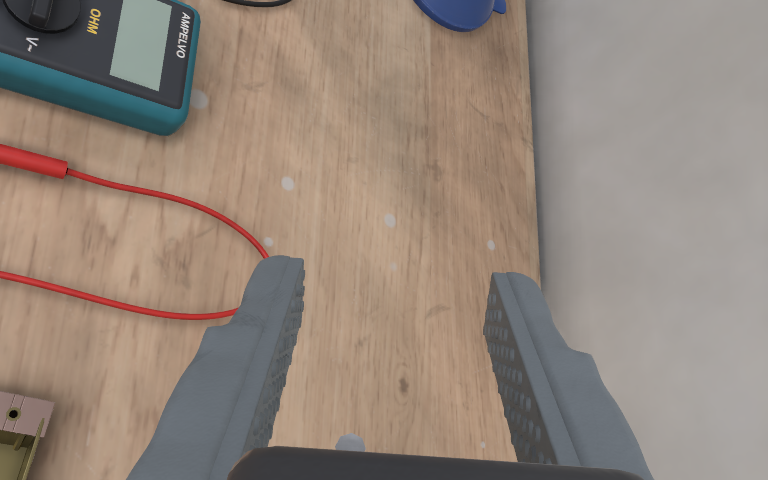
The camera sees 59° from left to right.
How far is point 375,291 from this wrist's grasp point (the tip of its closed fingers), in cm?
29.7

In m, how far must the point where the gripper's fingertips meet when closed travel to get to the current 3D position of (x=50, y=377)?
0.241

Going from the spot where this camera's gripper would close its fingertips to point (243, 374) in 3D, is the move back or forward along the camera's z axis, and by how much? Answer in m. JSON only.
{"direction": "back", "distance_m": 0.055}

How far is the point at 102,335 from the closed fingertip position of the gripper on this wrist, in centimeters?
24.0

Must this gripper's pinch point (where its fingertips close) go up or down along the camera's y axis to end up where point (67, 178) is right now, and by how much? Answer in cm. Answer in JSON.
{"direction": "up", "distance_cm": 4.7}

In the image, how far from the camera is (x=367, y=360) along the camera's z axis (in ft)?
1.463

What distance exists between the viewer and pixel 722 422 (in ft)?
1.401

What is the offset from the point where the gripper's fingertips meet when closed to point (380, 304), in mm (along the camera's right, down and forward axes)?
(-5, 31, 296)

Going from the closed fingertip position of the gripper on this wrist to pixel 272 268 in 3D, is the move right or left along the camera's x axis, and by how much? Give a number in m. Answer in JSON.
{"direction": "left", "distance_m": 0.029}

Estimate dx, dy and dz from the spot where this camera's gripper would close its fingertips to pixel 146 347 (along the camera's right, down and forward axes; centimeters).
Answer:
(-13.1, 4.4, 19.5)

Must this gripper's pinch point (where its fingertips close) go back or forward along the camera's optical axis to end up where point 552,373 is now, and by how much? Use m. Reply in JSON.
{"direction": "back", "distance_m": 0.047}

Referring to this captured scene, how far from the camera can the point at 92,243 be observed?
0.360 m

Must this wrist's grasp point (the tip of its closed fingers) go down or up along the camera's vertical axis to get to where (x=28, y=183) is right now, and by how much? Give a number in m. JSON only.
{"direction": "up", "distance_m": 0.043}

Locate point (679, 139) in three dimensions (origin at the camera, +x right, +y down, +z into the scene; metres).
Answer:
(0.218, -0.074, 0.496)

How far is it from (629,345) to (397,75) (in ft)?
0.888

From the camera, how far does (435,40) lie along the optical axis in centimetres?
57.0

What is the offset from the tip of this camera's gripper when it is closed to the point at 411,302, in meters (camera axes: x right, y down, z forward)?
(0.017, 0.031, 0.313)

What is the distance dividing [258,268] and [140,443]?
0.238m

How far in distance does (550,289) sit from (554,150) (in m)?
0.125

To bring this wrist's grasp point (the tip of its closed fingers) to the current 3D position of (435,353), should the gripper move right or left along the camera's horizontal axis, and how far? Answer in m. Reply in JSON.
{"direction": "right", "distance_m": 0.034}
